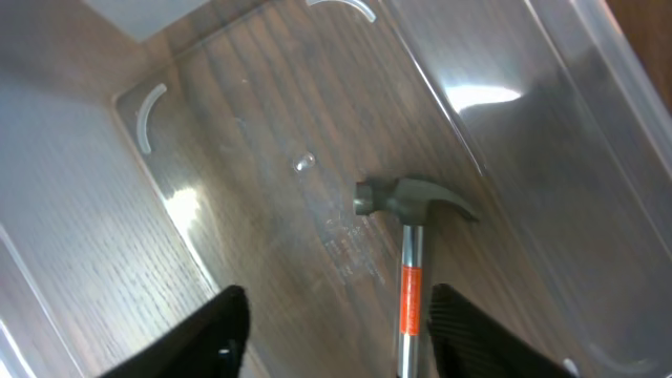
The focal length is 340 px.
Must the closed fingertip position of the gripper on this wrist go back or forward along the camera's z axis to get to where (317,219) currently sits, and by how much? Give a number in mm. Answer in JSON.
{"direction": "forward", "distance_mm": 93}

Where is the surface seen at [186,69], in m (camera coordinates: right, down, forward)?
(-0.080, -0.065, 0.186)

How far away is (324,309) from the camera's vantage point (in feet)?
0.62

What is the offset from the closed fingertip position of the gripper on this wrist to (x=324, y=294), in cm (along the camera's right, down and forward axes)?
(-0.4, 2.4, 9.3)

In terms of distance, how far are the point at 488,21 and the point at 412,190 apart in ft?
0.33

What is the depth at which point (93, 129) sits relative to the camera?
7.38 inches

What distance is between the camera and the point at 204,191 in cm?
18.7

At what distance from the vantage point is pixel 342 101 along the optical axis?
186 mm

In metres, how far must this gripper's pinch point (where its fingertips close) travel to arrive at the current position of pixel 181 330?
0.04

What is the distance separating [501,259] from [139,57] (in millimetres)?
229

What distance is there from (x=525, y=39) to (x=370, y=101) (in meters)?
0.09

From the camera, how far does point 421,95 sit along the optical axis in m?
0.18

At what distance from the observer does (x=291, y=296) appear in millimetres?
188

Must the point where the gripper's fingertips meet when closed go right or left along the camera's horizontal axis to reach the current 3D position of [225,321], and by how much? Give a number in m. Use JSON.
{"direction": "left", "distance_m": 0.024}

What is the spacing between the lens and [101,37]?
0.611 ft

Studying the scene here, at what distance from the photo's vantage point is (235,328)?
3.34 inches

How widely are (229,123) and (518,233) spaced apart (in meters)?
0.17

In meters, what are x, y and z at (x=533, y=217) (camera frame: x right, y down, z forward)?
(0.111, 0.017, 0.186)

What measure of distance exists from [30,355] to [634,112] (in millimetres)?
361

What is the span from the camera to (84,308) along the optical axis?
0.19 meters

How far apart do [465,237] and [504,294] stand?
3.9cm

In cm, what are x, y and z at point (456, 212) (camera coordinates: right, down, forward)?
(6.8, 1.4, 18.6)
